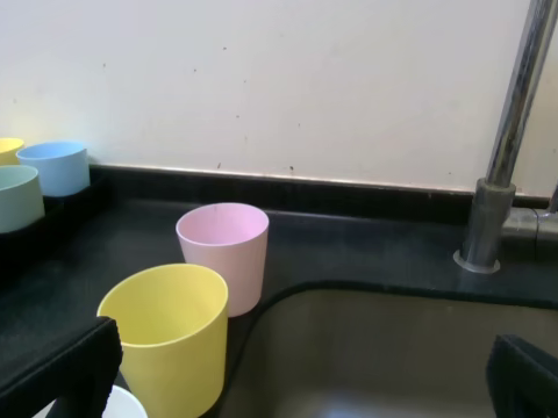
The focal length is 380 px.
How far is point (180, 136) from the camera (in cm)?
48.9
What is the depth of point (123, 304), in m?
0.238
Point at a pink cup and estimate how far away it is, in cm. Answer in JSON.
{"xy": [221, 230], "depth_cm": 34.0}
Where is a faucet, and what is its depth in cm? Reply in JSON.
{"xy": [498, 221], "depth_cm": 36.3}
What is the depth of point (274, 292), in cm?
35.9
